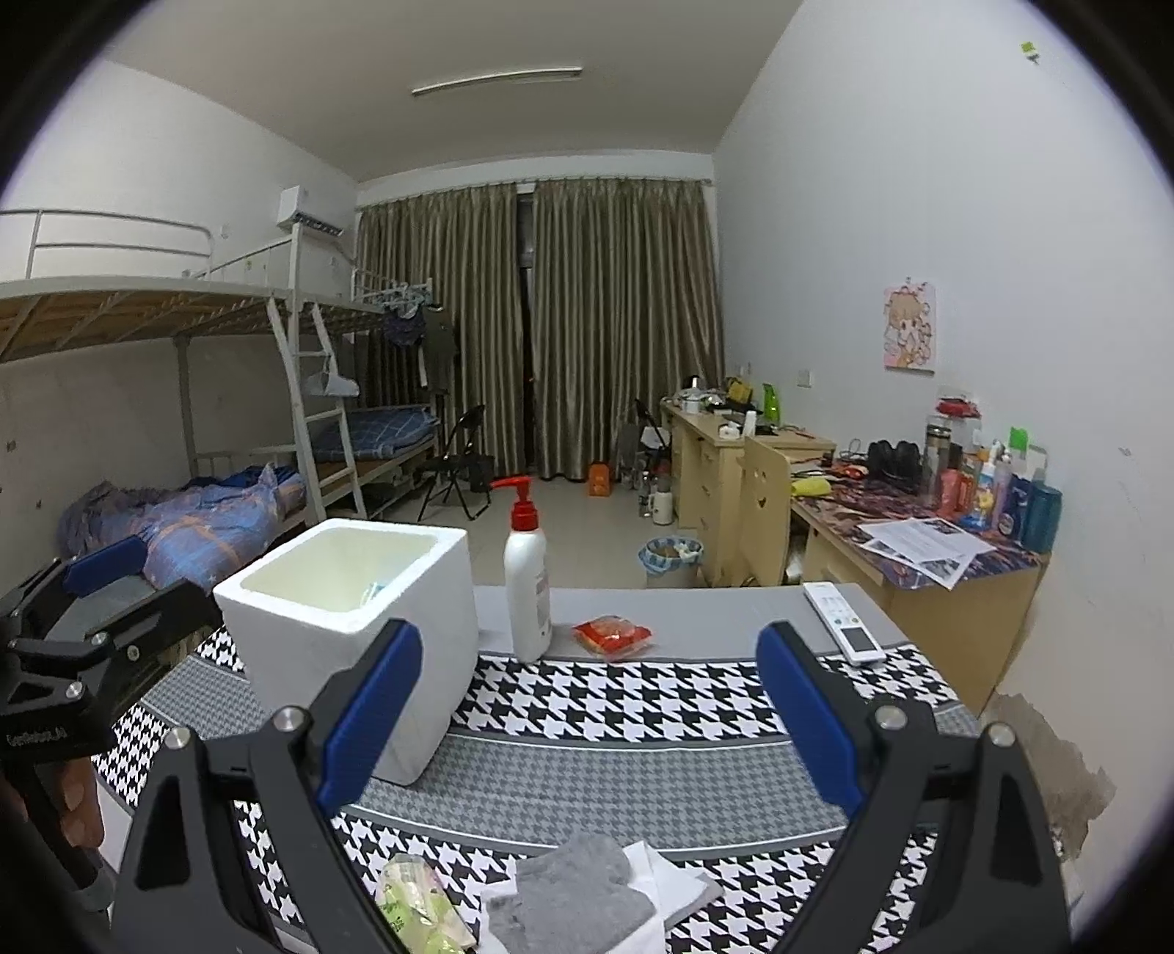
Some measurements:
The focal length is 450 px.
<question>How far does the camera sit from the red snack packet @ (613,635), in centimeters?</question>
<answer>47.9 centimeters</answer>
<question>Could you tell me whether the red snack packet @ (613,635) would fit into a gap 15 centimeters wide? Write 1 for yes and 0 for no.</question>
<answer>1</answer>
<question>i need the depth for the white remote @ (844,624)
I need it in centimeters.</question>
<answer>47.4 centimeters</answer>
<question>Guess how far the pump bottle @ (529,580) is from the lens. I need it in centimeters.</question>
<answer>44.1 centimeters</answer>
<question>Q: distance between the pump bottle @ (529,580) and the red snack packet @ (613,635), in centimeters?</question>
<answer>11.7 centimeters</answer>
